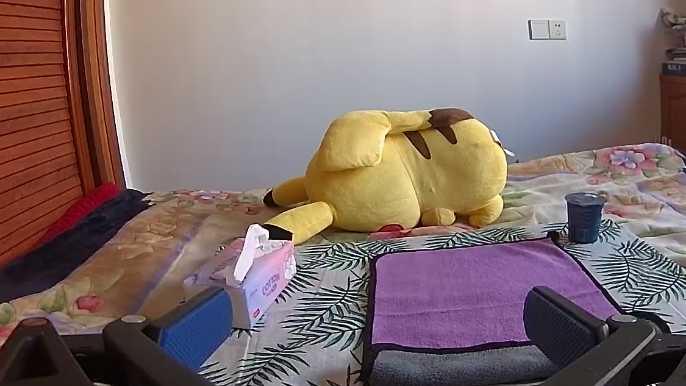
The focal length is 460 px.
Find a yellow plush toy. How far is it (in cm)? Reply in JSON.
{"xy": [408, 178], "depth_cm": 82.8}
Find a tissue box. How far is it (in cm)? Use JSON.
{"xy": [249, 278], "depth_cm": 49.3}
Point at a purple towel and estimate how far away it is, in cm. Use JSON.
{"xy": [469, 291], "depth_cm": 53.6}
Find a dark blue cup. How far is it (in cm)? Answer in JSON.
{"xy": [585, 218], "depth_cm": 64.0}
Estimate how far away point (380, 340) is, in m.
0.447
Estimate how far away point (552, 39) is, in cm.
175.6
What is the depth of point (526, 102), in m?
1.824
